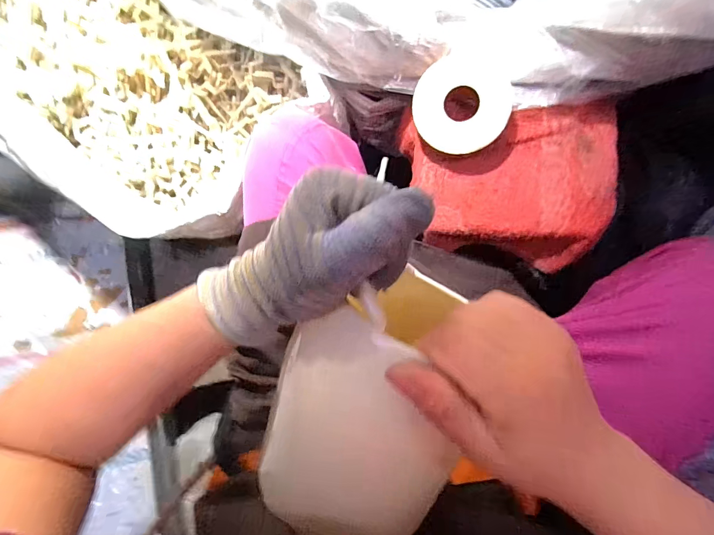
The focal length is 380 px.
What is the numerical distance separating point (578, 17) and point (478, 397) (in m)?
0.39

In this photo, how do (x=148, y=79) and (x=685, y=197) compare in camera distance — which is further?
(x=685, y=197)

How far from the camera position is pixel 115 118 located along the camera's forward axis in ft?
1.64

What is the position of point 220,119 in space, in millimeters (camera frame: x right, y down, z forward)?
(-194, -210, 536)

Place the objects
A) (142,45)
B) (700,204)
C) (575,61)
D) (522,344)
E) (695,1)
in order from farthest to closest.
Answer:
1. (700,204)
2. (142,45)
3. (575,61)
4. (695,1)
5. (522,344)

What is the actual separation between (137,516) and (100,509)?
61 mm

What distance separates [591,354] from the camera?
0.37m

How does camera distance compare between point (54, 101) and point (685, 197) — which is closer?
point (54, 101)

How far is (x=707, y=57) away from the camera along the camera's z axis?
0.33 m

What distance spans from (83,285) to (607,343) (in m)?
0.82

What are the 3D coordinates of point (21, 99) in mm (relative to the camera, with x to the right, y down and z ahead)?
(-429, -215, 483)

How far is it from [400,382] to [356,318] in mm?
43

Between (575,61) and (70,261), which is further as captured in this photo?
(70,261)

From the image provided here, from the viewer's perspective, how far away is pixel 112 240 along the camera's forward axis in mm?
713

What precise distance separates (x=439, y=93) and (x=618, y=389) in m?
0.34

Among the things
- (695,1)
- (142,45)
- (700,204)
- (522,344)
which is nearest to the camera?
(522,344)

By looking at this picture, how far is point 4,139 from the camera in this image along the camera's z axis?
452mm

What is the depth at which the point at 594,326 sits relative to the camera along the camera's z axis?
366 mm

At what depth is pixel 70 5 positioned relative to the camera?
45.3 cm

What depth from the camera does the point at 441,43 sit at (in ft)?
1.33

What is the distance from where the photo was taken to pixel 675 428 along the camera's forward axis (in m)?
0.34

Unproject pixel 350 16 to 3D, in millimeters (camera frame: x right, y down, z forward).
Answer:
(-7, -243, 366)

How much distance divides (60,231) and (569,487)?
854 millimetres
